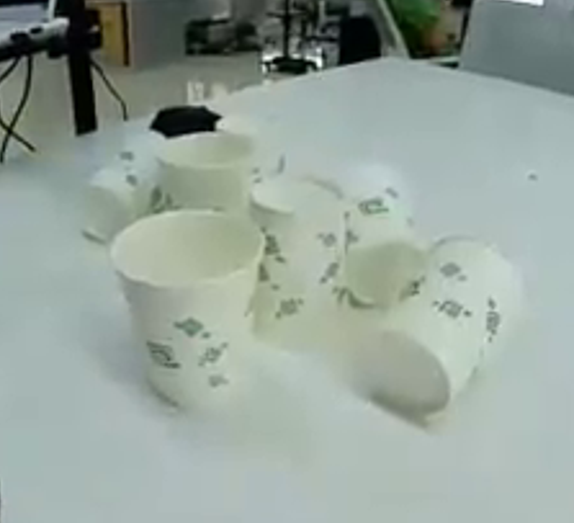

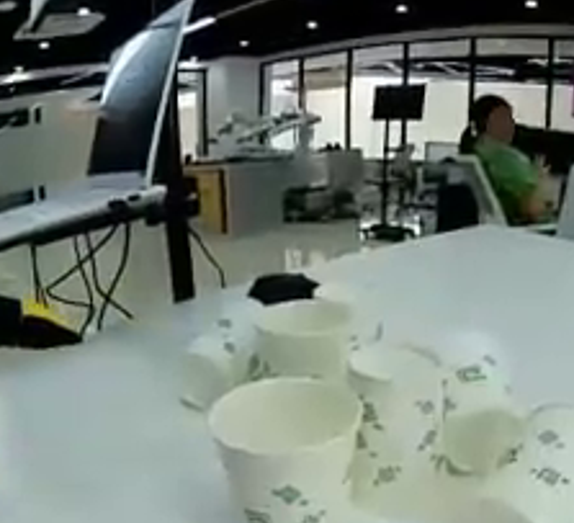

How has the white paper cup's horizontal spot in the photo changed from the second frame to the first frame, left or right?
left
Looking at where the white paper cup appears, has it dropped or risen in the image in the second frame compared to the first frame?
dropped
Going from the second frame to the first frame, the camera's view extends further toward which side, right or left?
right
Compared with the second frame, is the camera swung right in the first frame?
yes
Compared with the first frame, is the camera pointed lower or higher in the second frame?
higher
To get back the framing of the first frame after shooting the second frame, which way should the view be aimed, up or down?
down
